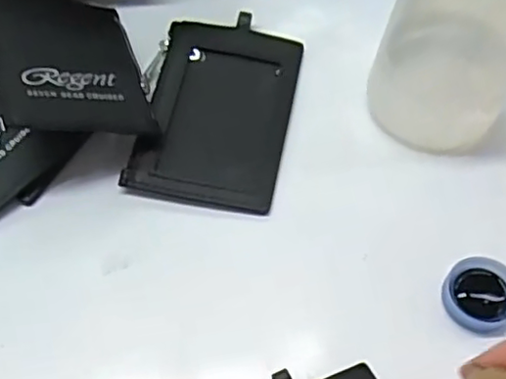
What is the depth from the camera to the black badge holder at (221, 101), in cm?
32.3
